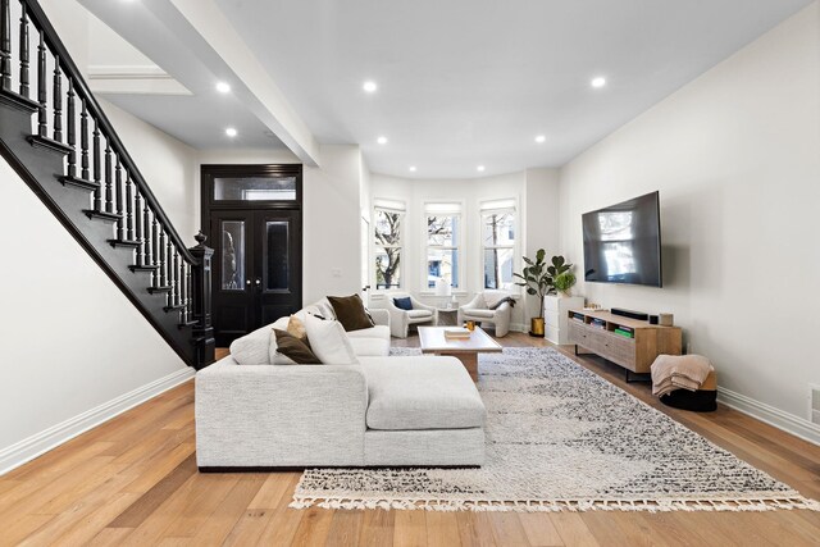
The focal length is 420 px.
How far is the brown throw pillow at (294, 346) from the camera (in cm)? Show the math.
Opposite edges: (273, 329), (321, 364)
True size ≈ 33.7 cm
Size in pixels = √((321 - 273)² + (364 - 329)²) = 59 px
Depth = focal length · true size / size in pixels = 420 · 33.7 / 59 = 239.9 cm
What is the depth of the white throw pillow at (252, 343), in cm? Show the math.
Opposite edges: (230, 345), (271, 345)
True size ≈ 23.6 cm
Size in pixels = 271 - 230 = 41 px
Depth = focal length · true size / size in pixels = 420 · 23.6 / 41 = 241.8 cm
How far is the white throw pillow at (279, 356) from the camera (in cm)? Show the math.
Opposite edges: (272, 327), (291, 365)
True size ≈ 24.5 cm
Size in pixels = √((291 - 272)² + (365 - 327)²) = 42 px
Depth = focal length · true size / size in pixels = 420 · 24.5 / 42 = 245.0 cm
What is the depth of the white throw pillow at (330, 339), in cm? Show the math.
Opposite edges: (304, 314), (357, 363)
True size ≈ 41.7 cm
Size in pixels = √((357 - 304)² + (363 - 314)²) = 72 px
Depth = focal length · true size / size in pixels = 420 · 41.7 / 72 = 243.2 cm
